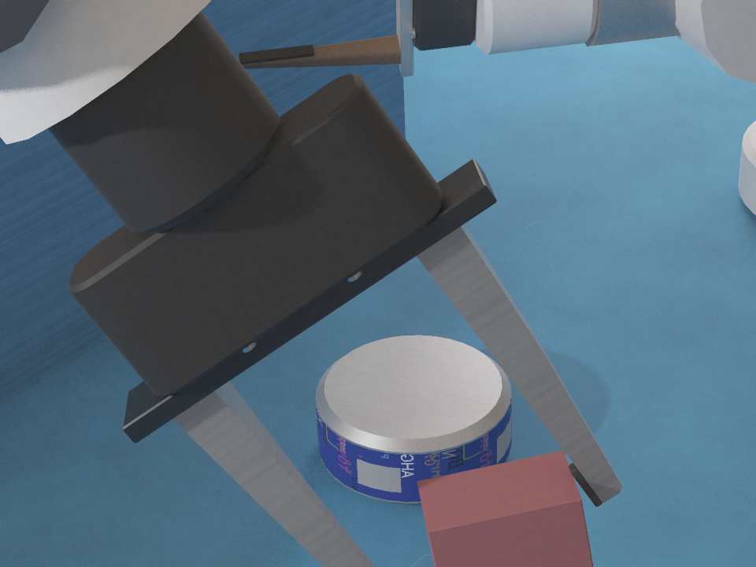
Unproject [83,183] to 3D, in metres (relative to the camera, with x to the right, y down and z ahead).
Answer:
(-0.137, -0.047, 0.760)

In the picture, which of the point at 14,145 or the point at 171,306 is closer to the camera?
the point at 171,306

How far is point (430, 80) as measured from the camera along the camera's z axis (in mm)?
1048

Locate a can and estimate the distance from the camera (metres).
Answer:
[411, 415], 0.684 metres

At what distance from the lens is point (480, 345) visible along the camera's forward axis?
2.588 feet

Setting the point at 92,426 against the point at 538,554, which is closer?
the point at 538,554

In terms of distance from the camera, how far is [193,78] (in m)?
0.395

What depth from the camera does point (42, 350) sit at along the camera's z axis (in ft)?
2.533

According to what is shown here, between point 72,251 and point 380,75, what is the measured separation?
0.234 metres

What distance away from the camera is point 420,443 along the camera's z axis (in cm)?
67.0

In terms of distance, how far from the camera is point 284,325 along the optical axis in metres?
0.428

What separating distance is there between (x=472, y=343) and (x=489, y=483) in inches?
12.73

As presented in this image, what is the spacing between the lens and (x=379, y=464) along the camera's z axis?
2.217 ft

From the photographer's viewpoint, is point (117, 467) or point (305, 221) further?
point (117, 467)

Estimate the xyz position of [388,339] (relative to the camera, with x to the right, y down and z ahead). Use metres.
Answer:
(0.005, 0.025, 0.734)

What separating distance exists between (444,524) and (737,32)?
327 millimetres

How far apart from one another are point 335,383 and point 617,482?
25.8cm

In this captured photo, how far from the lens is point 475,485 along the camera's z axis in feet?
1.539
